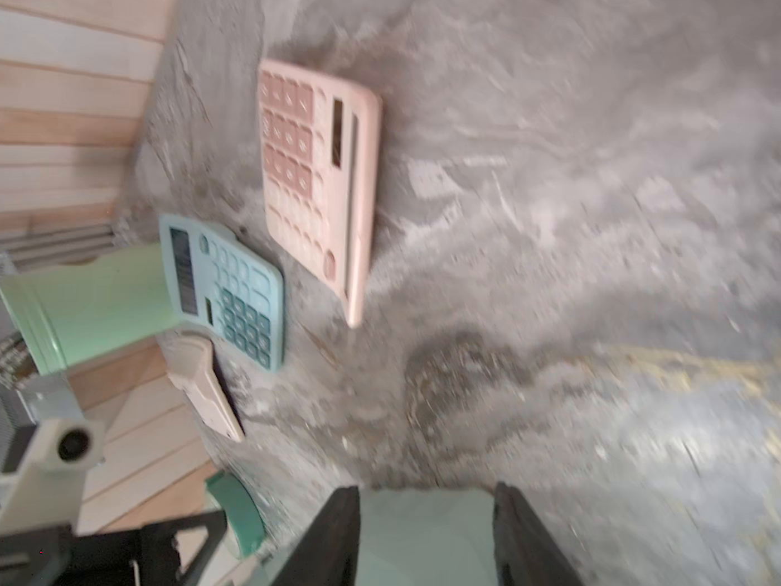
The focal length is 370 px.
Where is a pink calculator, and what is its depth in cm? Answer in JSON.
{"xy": [314, 188], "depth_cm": 23.8}
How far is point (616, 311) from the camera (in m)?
0.169
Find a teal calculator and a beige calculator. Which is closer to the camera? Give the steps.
Teal calculator: pixel (228, 293), depth: about 36.8 cm
Beige calculator: pixel (205, 392), depth: about 49.6 cm
Depths: 36.8 < 49.6
Closer to the camera: teal calculator
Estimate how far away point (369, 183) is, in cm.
20.6
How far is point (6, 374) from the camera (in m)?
0.396
